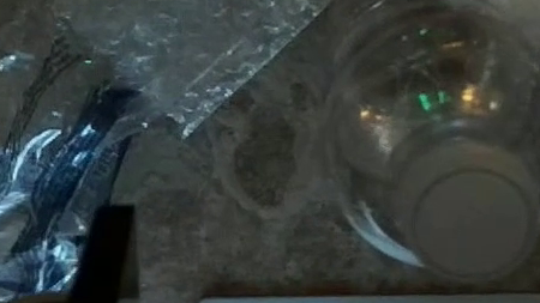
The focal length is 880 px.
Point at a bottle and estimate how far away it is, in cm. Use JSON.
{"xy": [450, 103], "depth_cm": 20.9}
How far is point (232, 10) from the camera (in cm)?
36.7
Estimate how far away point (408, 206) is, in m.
0.184
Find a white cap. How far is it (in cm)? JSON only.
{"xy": [466, 187], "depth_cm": 17.9}
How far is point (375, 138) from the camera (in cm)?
21.8
